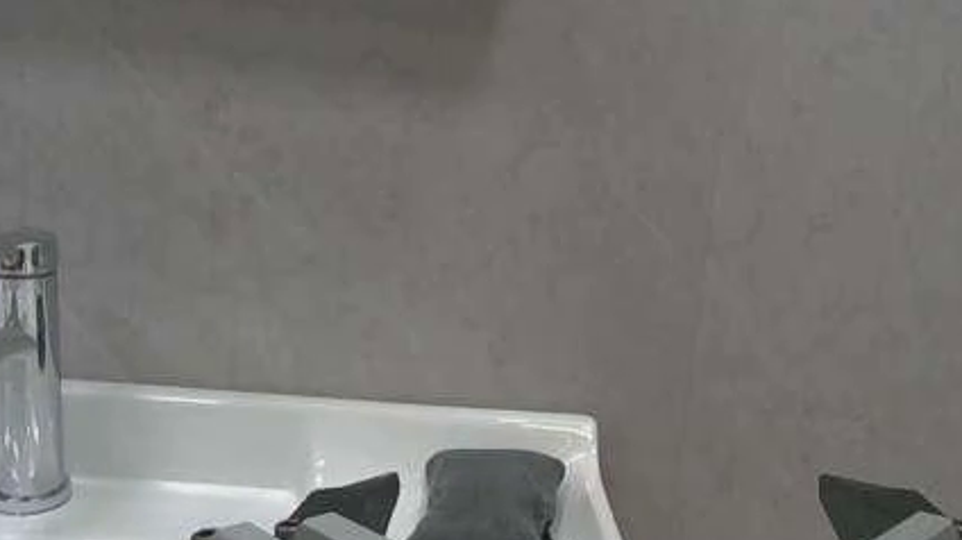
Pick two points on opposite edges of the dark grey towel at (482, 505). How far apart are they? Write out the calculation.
Actual size: about 8.7 cm
Edges: (426, 494), (553, 520)
Size in the image = sqrt((553 - 426)^2 + (520 - 494)^2) = 130 px
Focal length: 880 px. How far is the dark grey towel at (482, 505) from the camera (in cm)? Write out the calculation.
Depth = focal length * actual size / size in the image = 880 * 8.7 / 130 = 58.9 cm
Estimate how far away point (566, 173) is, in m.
0.670
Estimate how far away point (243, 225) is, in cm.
64.7
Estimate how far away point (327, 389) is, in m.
0.680
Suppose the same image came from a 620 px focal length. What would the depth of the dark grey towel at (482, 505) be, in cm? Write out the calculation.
Depth = focal length * actual size / size in the image = 620 * 8.7 / 130 = 41.5 cm
